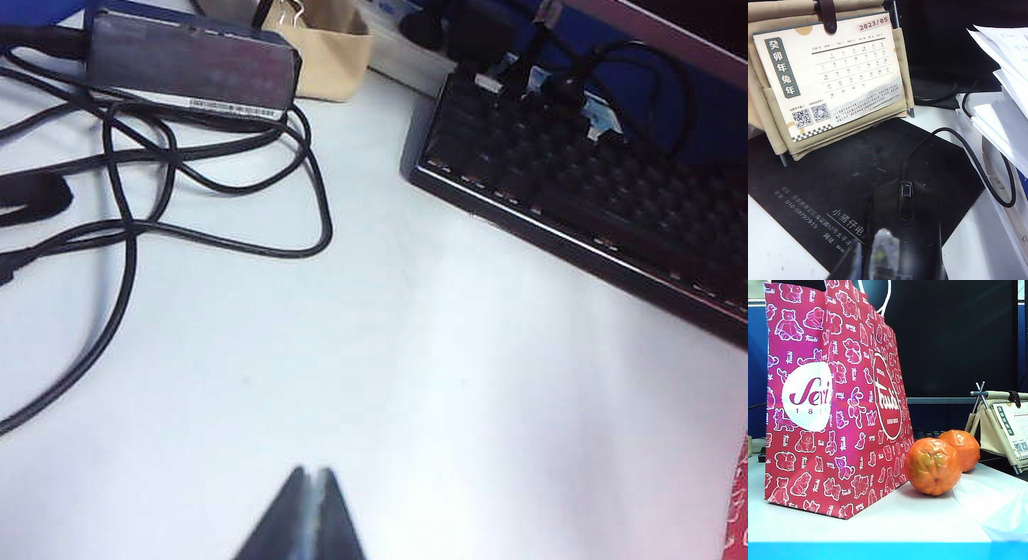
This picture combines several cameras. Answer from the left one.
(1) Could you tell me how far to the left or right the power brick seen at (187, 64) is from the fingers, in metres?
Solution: Around 0.093 m to the left.
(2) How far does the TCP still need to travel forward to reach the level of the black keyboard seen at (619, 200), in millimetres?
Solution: Looks like 326 mm.
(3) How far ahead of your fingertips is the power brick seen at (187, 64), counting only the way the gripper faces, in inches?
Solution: 10.7 in from the fingertips.
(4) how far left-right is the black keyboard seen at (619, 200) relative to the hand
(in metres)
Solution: That's 0.171 m to the right.
